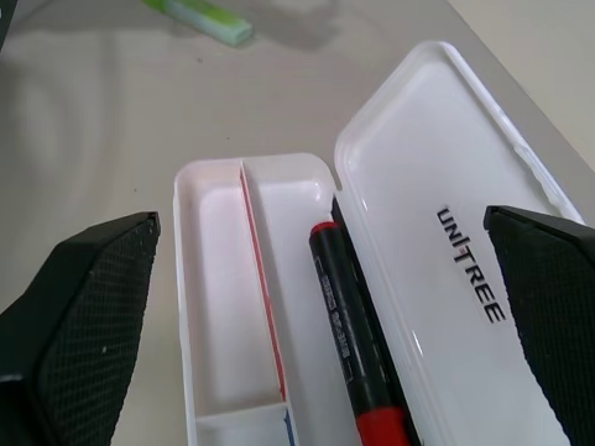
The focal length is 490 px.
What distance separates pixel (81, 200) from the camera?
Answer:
About 26.3 centimeters.
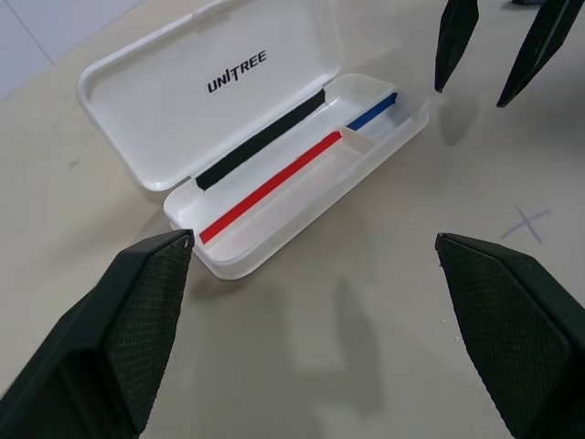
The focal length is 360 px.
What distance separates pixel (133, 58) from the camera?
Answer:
About 20.4 centimeters.
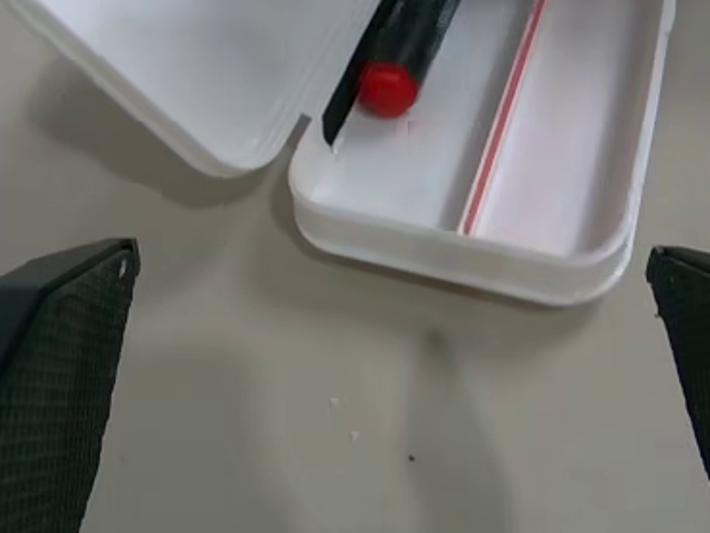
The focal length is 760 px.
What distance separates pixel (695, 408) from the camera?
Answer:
About 9.3 centimeters.
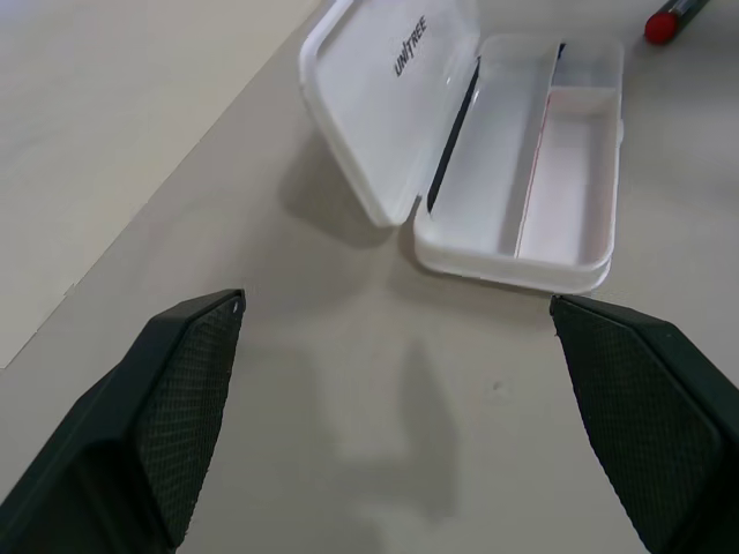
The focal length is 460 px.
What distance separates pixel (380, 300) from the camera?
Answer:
About 21.6 centimeters.
